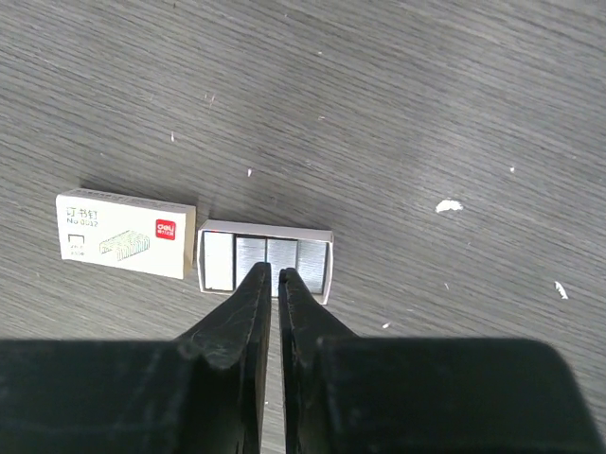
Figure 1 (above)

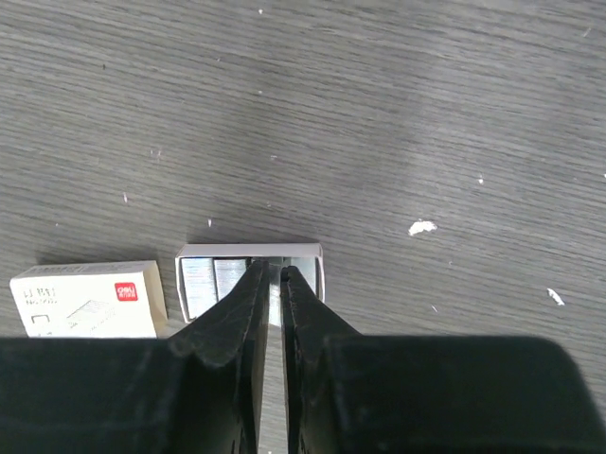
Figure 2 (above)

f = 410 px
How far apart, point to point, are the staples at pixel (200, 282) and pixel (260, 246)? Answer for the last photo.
0.028 metres
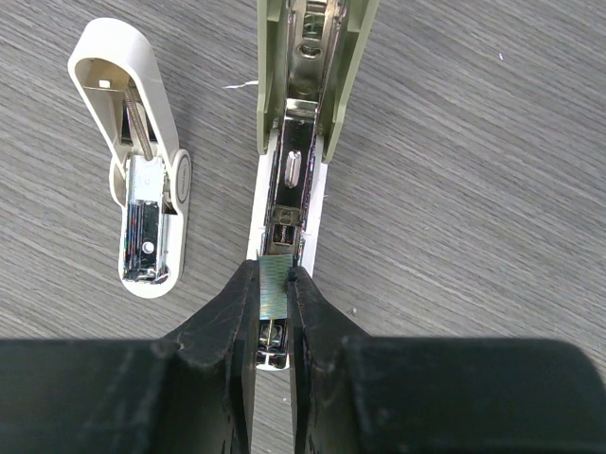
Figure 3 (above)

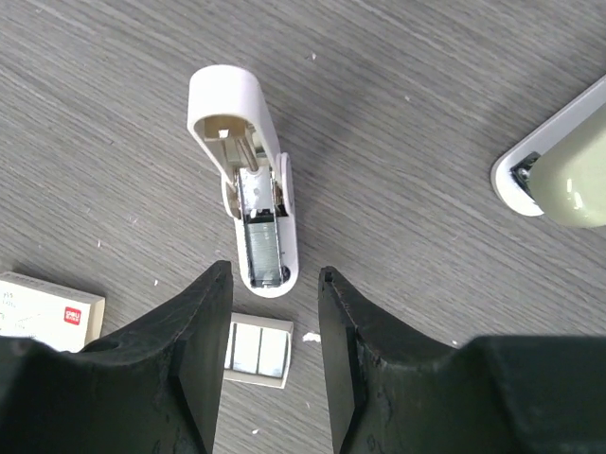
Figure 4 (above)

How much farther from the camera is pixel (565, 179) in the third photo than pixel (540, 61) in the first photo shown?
0.044 metres
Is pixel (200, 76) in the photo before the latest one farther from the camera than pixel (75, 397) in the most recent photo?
yes
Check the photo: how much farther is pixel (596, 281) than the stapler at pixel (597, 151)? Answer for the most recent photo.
0.057 metres
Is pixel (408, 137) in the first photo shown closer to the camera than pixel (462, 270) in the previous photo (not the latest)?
yes
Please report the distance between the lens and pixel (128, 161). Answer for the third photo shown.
0.162 metres
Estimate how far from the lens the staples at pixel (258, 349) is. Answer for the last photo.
0.198 metres
